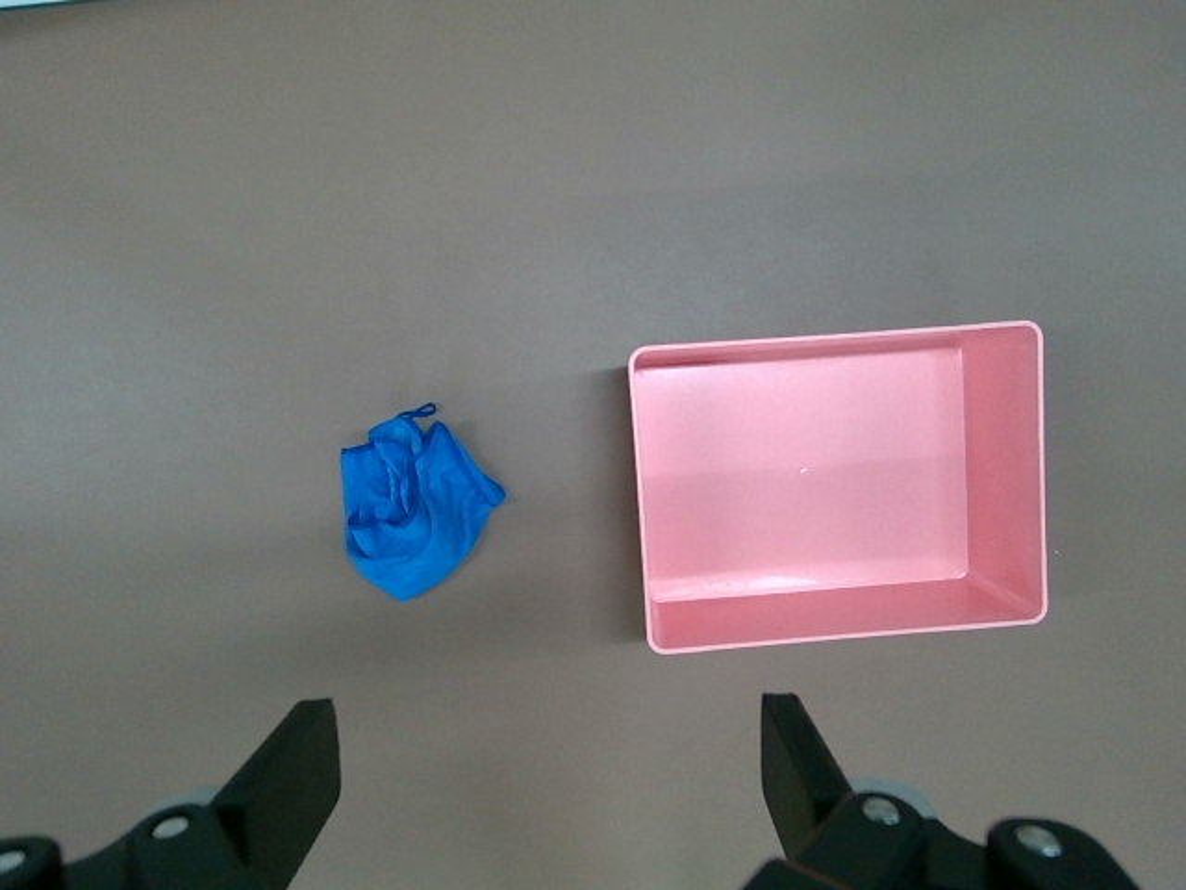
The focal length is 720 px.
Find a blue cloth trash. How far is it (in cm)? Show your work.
Location: (417, 495)
Edges: (347, 551), (467, 454)
Size in pixels = sqrt((467 - 347)^2 + (551 - 454)^2) = 154 px
Actual size: about 13.5 cm
Distance from the camera = focal length * actual size / size in pixels = 720 * 13.5 / 154 = 63.1 cm
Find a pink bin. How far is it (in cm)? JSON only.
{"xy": [842, 486], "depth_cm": 64.6}
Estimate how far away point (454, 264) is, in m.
0.63
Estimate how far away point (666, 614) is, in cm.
62.5
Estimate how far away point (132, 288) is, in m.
0.62
